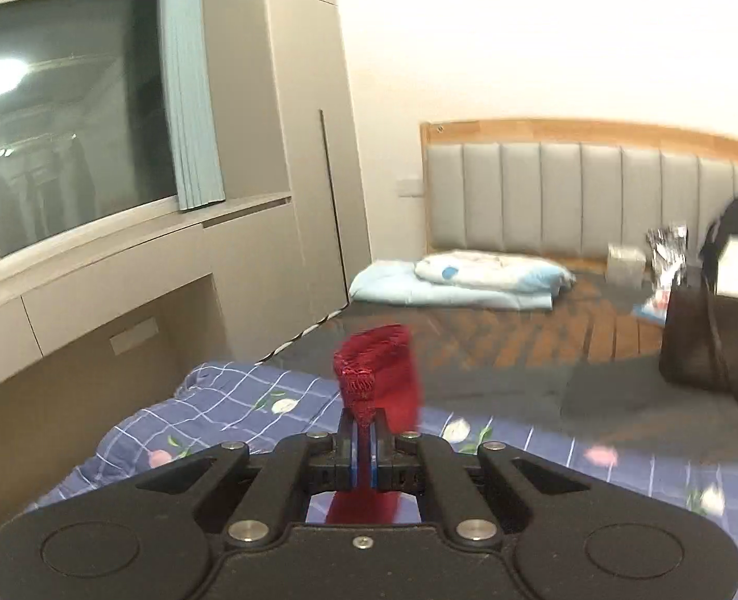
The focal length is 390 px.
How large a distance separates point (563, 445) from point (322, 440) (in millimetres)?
528

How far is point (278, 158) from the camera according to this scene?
5.025 feet

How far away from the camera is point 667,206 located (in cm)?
104.7

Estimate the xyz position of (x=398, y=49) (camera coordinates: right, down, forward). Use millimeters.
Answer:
(143, -1201, 1578)

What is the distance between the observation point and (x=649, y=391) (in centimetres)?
61.5

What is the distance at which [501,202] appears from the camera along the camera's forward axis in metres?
1.400

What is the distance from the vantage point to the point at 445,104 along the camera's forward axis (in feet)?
5.170

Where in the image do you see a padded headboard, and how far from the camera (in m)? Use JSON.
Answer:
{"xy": [593, 201], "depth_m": 1.204}

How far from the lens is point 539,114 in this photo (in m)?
1.354

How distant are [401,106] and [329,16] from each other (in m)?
0.628

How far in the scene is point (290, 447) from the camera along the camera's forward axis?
0.089 metres

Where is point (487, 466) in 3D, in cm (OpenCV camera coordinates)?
(2.8, 3.9, 8.2)

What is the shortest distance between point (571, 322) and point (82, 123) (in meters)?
2.147

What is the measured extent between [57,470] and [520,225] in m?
2.154

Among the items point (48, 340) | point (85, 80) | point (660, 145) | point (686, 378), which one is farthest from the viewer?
point (85, 80)

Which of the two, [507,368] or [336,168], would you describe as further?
[336,168]

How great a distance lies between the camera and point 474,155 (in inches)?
54.95

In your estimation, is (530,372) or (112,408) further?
(112,408)

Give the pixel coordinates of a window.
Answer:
(74, 118)

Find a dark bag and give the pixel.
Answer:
(712, 325)
